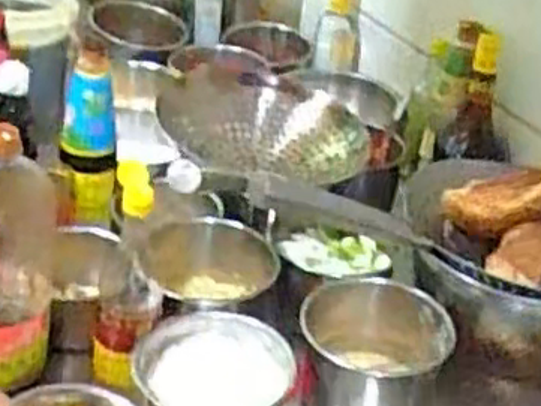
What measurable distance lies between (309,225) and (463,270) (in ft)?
0.729

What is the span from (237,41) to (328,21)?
15.2cm

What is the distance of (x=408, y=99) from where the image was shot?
50.21 inches

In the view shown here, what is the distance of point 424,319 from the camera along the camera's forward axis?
0.987m

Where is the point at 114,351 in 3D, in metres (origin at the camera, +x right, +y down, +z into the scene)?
(-0.154, 0.147, 0.939)

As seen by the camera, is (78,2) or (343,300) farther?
(78,2)

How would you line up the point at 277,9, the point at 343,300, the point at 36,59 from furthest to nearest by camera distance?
1. the point at 277,9
2. the point at 36,59
3. the point at 343,300

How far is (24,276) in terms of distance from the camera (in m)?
0.912

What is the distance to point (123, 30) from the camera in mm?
1500

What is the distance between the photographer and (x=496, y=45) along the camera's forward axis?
1122mm

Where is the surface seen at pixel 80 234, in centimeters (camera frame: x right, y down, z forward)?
(-21.6, 3.5, 107.5)

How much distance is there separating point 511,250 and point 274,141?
357 mm

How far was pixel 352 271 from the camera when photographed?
1.046 meters

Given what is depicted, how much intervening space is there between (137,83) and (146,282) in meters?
0.502

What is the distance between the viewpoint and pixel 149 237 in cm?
107.8

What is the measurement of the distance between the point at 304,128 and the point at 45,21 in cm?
40.8

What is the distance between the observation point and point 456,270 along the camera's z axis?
96.4 centimetres

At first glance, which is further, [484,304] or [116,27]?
[116,27]

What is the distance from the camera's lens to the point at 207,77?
3.901ft

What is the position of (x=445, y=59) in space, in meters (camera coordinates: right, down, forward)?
(0.236, -0.194, 1.225)

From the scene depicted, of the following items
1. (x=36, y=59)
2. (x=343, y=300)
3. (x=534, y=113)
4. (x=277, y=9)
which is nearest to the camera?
(x=343, y=300)

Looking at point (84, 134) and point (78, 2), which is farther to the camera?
point (78, 2)

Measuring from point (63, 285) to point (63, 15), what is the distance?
437 mm
